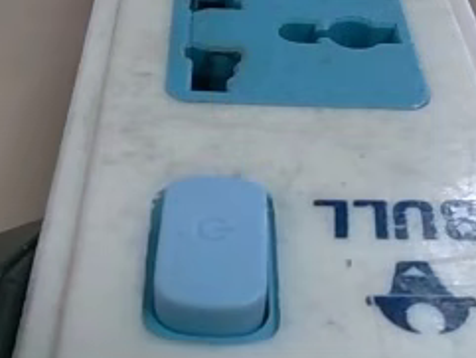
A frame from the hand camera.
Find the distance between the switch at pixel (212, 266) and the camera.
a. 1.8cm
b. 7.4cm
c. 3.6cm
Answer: b
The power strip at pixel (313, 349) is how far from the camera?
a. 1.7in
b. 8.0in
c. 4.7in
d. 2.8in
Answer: d
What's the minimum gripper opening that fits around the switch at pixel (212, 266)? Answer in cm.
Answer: 1.1cm.
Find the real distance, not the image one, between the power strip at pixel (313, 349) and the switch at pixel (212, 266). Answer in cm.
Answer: 1.2cm.
